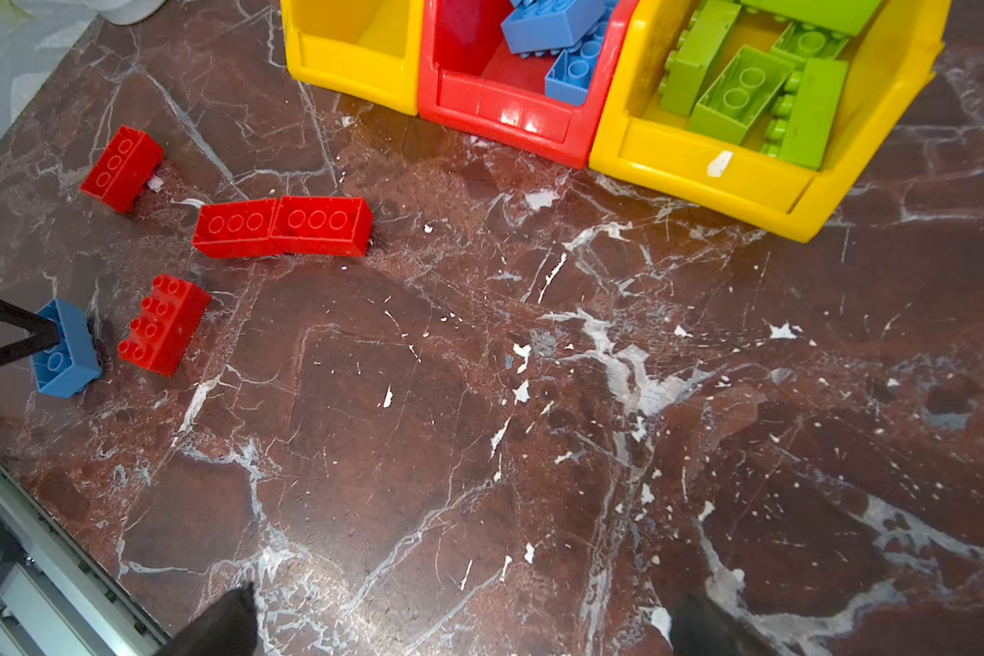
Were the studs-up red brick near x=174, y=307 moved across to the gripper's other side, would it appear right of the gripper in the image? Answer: yes
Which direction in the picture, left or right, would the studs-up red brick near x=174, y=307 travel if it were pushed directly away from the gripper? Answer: left
